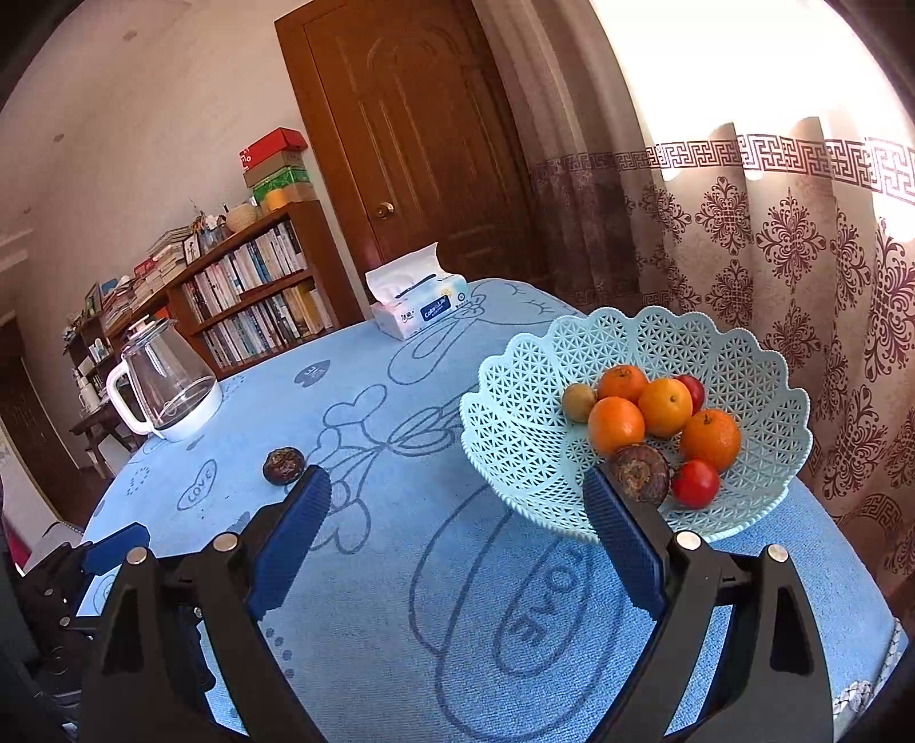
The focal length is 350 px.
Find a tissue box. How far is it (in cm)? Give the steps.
Position in the image: (427, 295)
Endpoints: (372, 312), (456, 274)
Apparent size = sqrt((456 - 372)^2 + (312 - 274)^2) = 92 px
True size: about 13.7 cm
Distance = focal length * true size / apparent size = 350 * 13.7 / 92 = 52.1 cm
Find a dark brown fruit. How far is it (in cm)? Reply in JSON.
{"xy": [636, 470], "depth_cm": 16.4}
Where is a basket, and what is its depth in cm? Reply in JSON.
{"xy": [519, 439], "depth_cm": 22.6}
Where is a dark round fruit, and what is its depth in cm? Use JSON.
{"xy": [284, 465], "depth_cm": 28.5}
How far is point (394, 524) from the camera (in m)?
0.22
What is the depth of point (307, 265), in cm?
123.6
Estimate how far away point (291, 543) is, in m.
0.08
